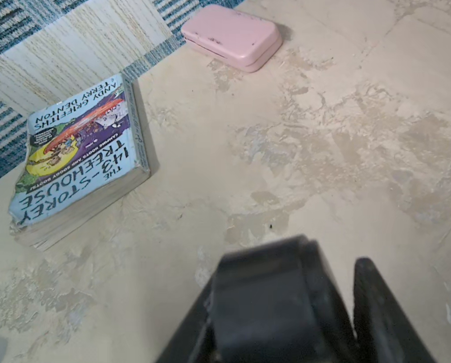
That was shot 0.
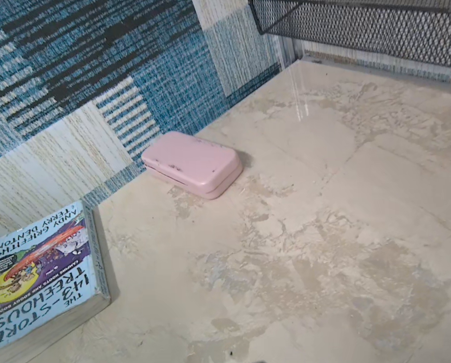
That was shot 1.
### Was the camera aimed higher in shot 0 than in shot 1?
No

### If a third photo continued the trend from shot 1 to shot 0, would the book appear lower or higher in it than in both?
Higher

